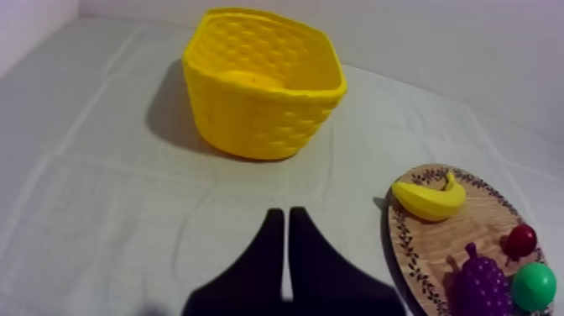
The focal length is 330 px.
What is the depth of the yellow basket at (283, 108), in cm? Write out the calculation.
Physical size ~ 18.0 cm
Edge pixels: (183, 60), (331, 110)
Apparent size = sqrt((331 - 183)**2 + (110 - 60)**2) = 156 px
Depth = focal length * physical size / apparent size = 330 * 18.0 / 156 = 38.1 cm
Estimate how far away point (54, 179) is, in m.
0.31
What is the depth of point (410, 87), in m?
0.76
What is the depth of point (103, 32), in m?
0.59
